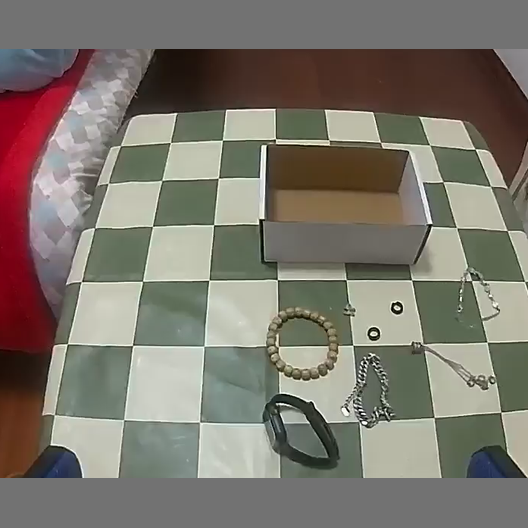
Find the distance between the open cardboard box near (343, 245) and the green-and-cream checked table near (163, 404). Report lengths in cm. 24.9
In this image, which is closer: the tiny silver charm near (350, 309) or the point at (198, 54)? tiny silver charm near (350, 309)
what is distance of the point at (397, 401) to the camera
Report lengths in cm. 42.4
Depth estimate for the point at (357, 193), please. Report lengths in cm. 58.2
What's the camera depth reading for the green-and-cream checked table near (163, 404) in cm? 42.5
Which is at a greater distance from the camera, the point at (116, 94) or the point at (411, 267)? point at (116, 94)
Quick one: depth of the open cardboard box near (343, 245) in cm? 49.6
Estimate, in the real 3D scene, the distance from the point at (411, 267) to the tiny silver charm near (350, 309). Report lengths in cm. 9.6
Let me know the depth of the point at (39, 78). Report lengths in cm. 66.8
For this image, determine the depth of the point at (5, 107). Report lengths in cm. 65.5
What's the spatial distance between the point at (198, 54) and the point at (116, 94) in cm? 103.7
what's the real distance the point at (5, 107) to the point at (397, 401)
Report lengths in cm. 72.3
